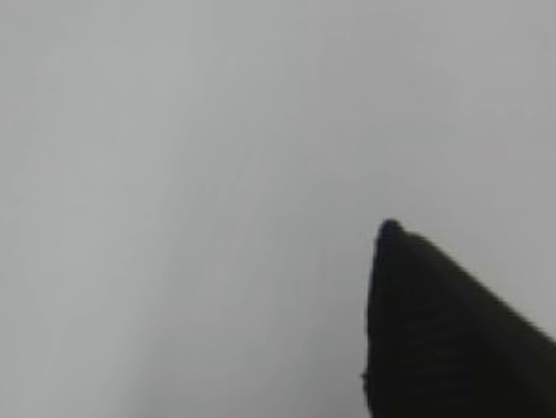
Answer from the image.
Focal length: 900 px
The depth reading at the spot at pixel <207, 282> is 35.3 centimeters.
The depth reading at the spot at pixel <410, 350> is 11.1 centimeters.
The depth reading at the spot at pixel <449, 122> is 40.3 centimeters.
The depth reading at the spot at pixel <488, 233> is 37.9 centimeters.
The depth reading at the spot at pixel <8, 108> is 38.0 centimeters.
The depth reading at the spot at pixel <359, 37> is 42.1 centimeters.
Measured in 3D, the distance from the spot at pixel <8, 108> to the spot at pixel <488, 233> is 20.5 centimeters.
